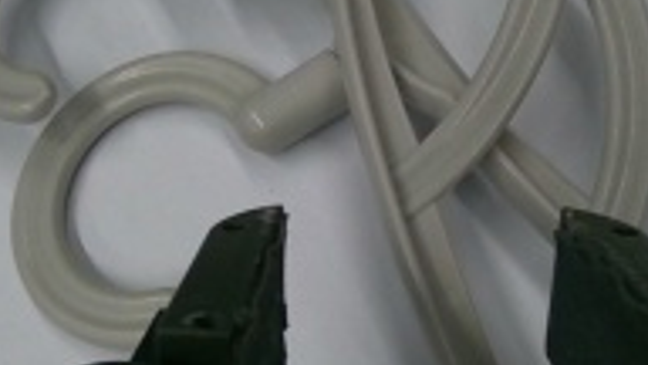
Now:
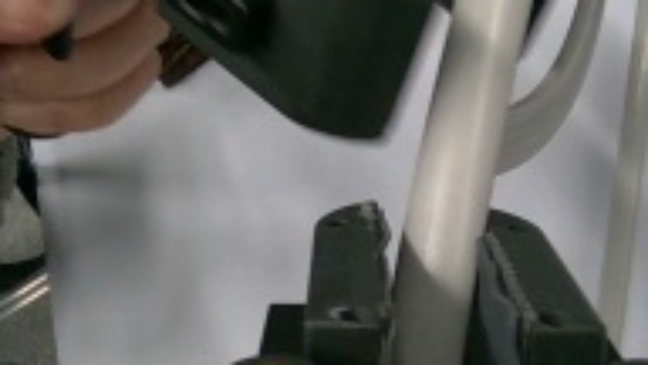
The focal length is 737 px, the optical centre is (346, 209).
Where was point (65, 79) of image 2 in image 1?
out of view
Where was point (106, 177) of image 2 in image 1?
out of view
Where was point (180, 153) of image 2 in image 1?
out of view
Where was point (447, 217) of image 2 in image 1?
moved
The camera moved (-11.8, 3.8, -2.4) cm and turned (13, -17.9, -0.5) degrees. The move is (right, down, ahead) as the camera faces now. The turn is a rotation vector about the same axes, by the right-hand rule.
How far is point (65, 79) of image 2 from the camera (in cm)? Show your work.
Match in image 1: out of view, so can't triangulate
Estimated depth ≈ 18.0 cm
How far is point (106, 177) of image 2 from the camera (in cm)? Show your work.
Match in image 1: out of view, so can't triangulate
Estimated depth ≈ 32.6 cm
